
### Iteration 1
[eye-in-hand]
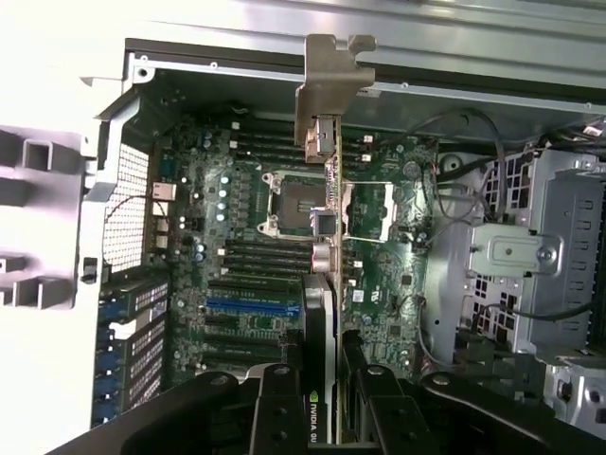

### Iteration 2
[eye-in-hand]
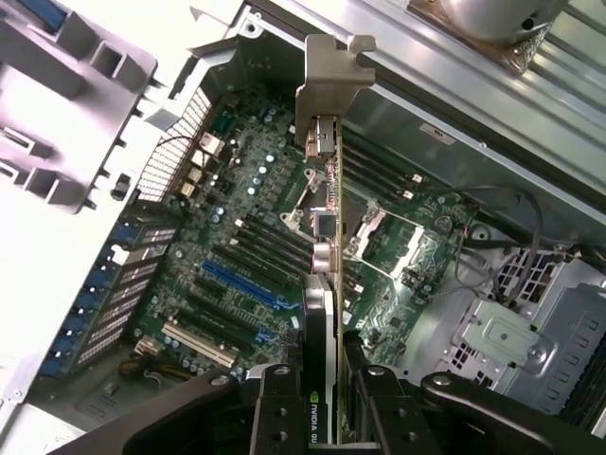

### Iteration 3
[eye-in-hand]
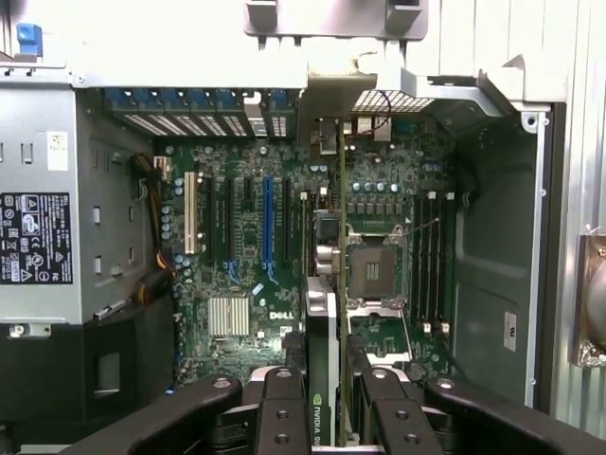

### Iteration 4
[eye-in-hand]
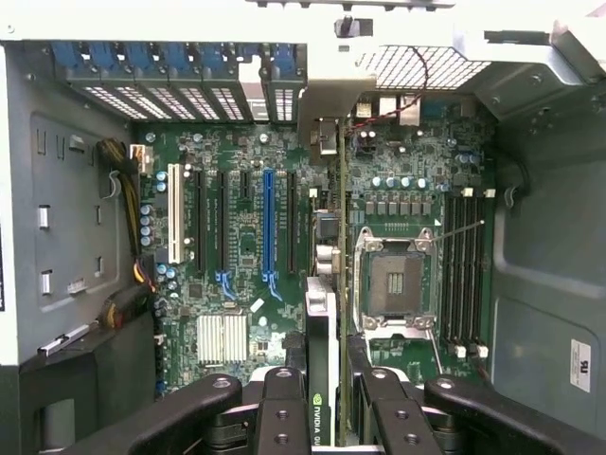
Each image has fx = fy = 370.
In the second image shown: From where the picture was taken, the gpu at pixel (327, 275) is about 15.3cm away.
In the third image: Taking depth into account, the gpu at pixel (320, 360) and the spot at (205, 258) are 29.6cm apart.
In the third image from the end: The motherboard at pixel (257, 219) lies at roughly 41.1cm from the camera.
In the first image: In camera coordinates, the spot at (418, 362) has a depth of 42.4cm.
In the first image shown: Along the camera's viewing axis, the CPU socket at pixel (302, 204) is 41.5cm out.
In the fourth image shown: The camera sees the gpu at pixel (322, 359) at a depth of 13.1cm.
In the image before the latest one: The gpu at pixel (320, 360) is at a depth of 13.0cm.
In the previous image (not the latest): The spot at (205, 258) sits 40.4cm from the camera.
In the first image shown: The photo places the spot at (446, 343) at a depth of 43.6cm.
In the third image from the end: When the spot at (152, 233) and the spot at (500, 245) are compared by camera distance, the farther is the spot at (500, 245).
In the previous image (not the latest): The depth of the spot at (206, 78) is 25.2cm.
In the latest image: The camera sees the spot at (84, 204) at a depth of 25.7cm.
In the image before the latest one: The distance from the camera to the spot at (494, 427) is 8.6cm.
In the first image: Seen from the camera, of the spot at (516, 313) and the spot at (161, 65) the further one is the spot at (516, 313).
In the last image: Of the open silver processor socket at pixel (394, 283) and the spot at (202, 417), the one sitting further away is the open silver processor socket at pixel (394, 283).
